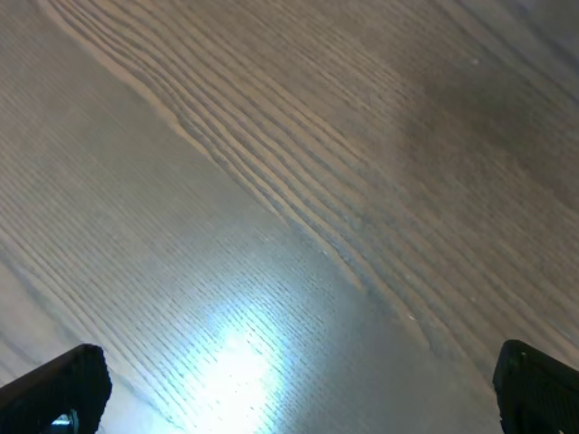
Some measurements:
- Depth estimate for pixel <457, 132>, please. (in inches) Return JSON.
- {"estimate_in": 11.9}
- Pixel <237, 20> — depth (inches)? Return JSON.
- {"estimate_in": 13.1}
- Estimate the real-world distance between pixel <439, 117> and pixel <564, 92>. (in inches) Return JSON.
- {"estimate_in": 3.5}
